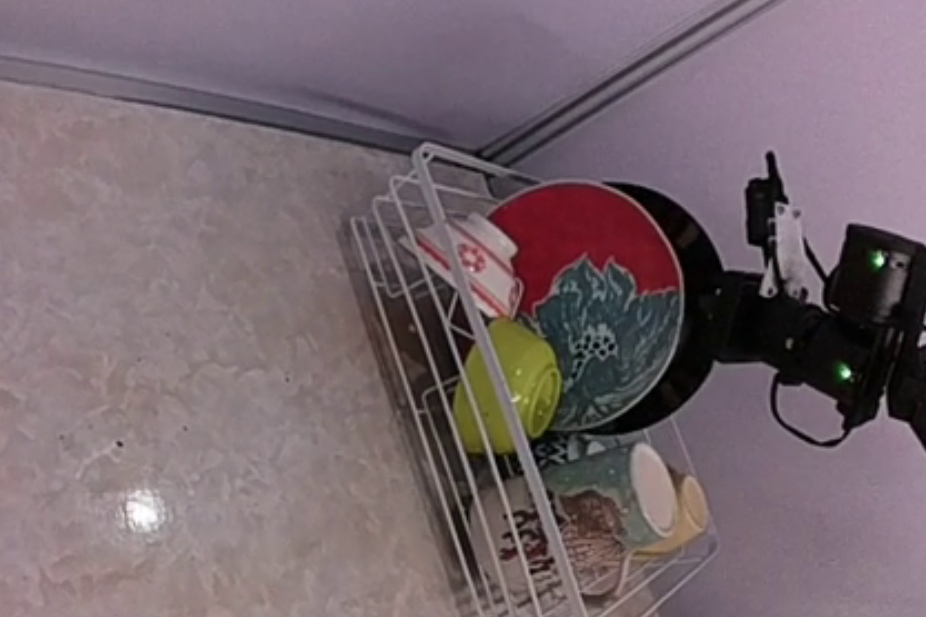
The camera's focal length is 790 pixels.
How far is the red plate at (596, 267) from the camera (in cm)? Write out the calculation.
Physical span ~ 19.8 cm
Edges: (566, 182), (632, 403)
Apparent span = sqrt((632 - 566)**2 + (403 - 182)**2) = 231 px
Distance from the camera = focal length * physical span / apparent span = 790 * 19.8 / 231 = 67.7 cm
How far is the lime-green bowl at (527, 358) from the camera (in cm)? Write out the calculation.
Physical span ~ 9.5 cm
Edges: (489, 449), (529, 331)
Apparent span = sqrt((529 - 489)**2 + (449 - 331)**2) = 125 px
Distance from the camera = focal length * physical span / apparent span = 790 * 9.5 / 125 = 60.0 cm
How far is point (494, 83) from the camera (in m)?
0.824
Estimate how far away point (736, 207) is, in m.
0.836
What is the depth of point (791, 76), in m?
0.788
